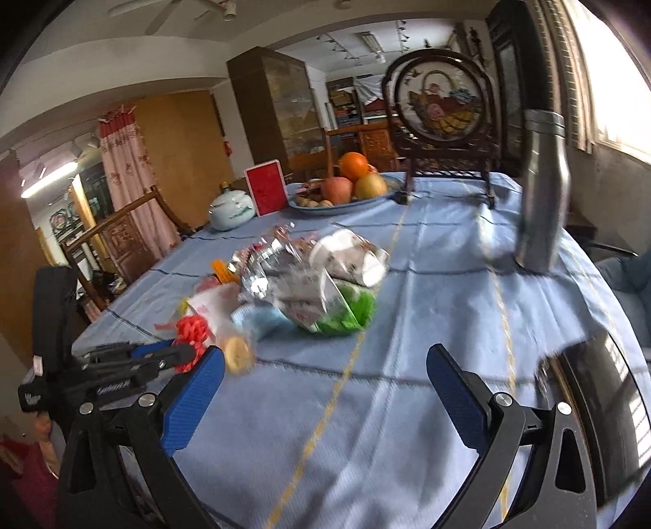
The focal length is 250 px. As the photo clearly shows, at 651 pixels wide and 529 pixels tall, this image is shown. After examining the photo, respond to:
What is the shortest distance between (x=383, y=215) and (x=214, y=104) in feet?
9.039

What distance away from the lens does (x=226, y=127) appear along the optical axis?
2.233m

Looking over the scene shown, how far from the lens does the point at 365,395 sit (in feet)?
0.614

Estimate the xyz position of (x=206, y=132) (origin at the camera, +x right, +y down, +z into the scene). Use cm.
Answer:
(-125.3, -151.5, 206.7)

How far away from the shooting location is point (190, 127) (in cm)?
186.2

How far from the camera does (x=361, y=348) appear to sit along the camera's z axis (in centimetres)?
23.3

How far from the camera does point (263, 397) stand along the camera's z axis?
0.206 metres

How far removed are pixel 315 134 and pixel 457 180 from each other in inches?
118.07

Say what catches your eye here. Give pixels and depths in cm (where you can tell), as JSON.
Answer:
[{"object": "green packet", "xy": [346, 309], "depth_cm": 22.6}, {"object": "wooden chair", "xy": [122, 240], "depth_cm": 79.6}, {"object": "steel bottle", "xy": [543, 191]}, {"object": "fruit plate", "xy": [346, 191], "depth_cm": 56.1}, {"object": "red box", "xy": [267, 187], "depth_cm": 64.5}, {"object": "framed round screen", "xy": [444, 106], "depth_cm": 40.4}]

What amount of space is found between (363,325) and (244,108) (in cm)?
273.5

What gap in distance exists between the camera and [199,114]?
6.342 ft

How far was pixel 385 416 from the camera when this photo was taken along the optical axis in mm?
166

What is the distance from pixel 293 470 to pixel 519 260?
0.350 meters

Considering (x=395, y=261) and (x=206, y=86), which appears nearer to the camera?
(x=395, y=261)

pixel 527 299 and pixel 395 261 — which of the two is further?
pixel 395 261

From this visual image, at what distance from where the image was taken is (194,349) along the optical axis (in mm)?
205

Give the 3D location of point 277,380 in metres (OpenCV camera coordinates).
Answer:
(-0.047, 0.096, 0.220)

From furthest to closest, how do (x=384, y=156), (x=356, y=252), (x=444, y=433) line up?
(x=384, y=156)
(x=356, y=252)
(x=444, y=433)
